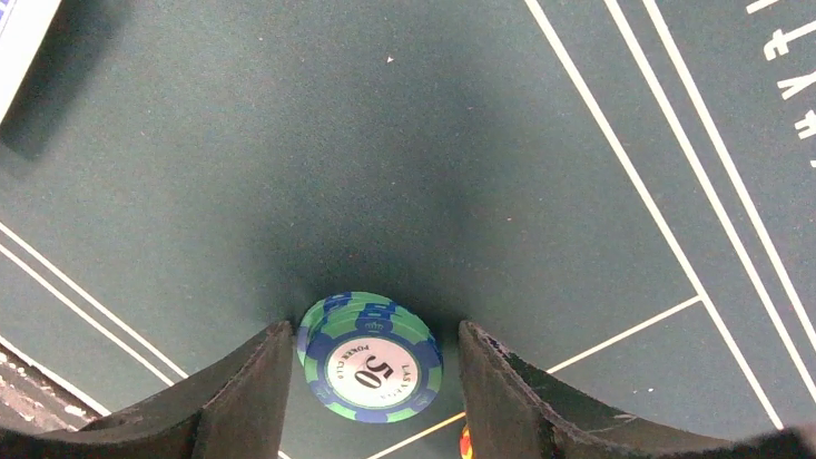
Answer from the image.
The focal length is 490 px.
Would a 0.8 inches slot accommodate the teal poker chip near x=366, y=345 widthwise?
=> No
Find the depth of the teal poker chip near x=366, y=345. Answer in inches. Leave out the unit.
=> 5.3
